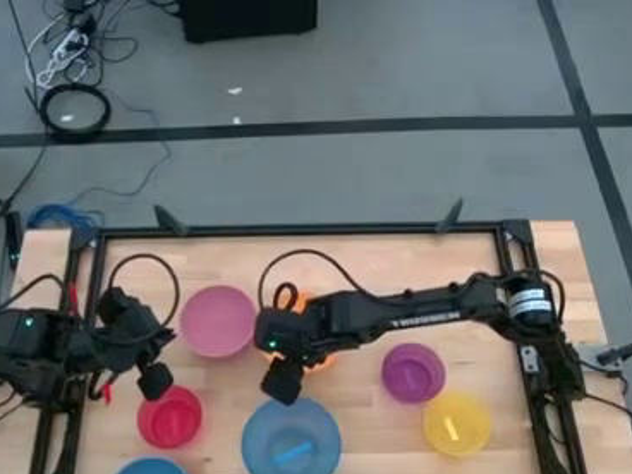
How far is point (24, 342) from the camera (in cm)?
70.9
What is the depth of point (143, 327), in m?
0.795
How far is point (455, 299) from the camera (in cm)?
70.6
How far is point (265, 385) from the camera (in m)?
0.875
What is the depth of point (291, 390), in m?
0.883
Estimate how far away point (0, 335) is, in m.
0.713
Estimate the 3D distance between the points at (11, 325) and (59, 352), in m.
0.072
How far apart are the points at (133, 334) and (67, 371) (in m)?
0.102
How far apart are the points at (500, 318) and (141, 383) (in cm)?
52.8
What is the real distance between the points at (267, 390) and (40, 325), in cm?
34.6
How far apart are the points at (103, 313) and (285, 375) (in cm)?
30.8
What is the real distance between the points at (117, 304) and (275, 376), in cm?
26.7
